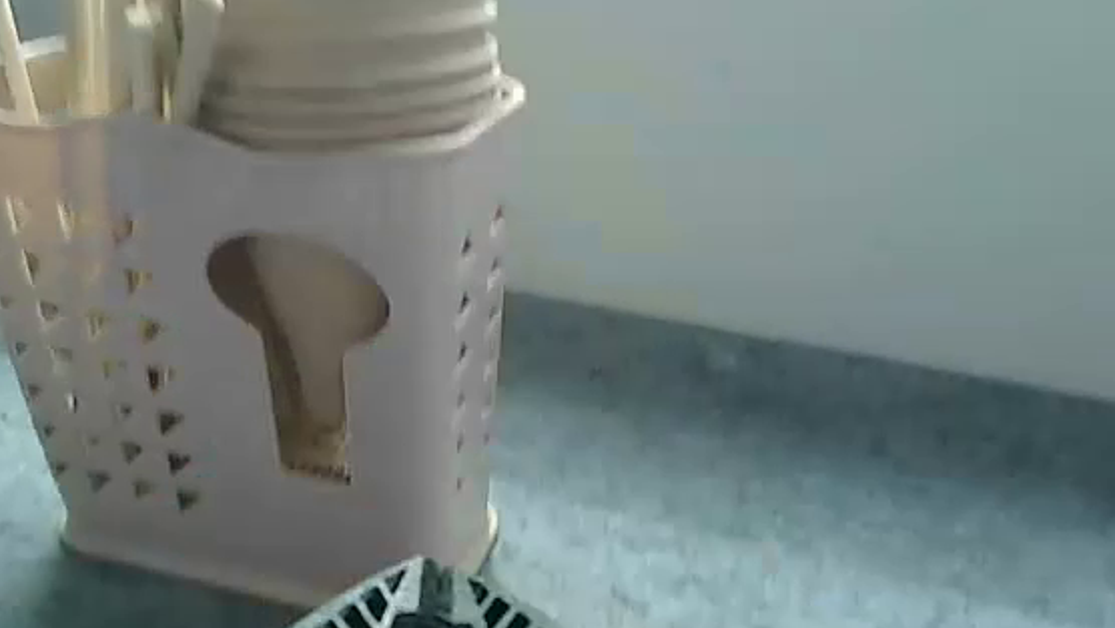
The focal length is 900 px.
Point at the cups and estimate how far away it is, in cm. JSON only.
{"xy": [349, 45], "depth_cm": 18.7}
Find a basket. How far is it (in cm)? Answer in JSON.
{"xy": [273, 334], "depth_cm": 23.6}
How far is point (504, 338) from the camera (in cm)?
45.9
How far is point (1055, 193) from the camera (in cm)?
38.4
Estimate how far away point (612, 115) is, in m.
0.43
